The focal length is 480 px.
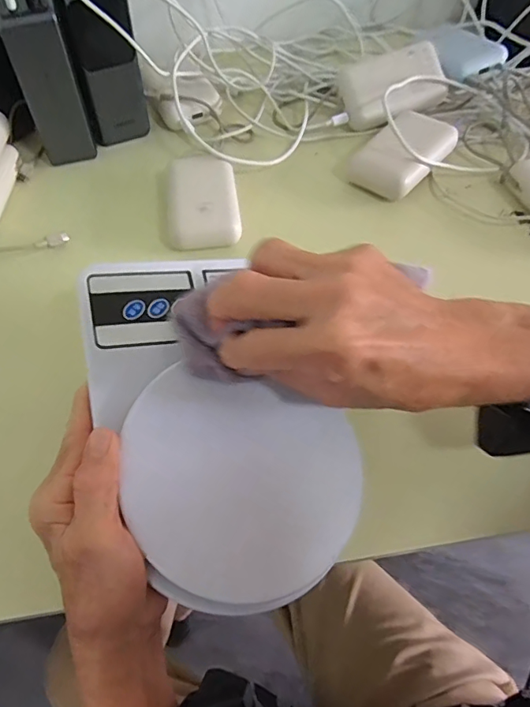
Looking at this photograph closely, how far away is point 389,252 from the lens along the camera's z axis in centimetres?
46.1

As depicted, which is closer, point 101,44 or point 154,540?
point 154,540

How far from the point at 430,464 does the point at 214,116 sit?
0.411 m

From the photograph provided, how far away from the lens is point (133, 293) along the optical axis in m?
0.307

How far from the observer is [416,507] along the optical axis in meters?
0.316

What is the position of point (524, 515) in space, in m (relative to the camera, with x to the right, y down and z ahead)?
(0.162, 0.104, 0.311)

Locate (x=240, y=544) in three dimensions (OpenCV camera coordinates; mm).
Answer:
(-14, 105, 252)

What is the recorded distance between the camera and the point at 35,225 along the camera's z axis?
1.492 feet

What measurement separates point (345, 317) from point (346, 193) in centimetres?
29.7

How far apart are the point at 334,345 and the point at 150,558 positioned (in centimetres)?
14.3

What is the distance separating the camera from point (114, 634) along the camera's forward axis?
22.4 cm

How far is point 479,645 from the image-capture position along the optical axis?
2.998ft

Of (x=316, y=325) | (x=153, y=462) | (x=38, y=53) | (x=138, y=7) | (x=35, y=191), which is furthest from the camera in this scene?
(x=138, y=7)

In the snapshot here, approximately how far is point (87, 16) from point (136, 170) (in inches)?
4.98

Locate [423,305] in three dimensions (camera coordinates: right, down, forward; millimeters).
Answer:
(78, -22, 253)

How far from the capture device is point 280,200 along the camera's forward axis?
481 mm

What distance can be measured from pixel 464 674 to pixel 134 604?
0.386 m

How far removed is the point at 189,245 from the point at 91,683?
33.4 cm

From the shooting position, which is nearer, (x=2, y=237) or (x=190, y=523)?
(x=190, y=523)

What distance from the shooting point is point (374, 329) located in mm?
227

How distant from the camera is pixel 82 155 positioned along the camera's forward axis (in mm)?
496

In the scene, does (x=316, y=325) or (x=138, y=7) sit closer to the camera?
(x=316, y=325)

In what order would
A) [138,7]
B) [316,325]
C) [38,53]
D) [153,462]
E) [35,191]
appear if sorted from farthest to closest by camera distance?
[138,7] > [35,191] > [38,53] > [153,462] > [316,325]
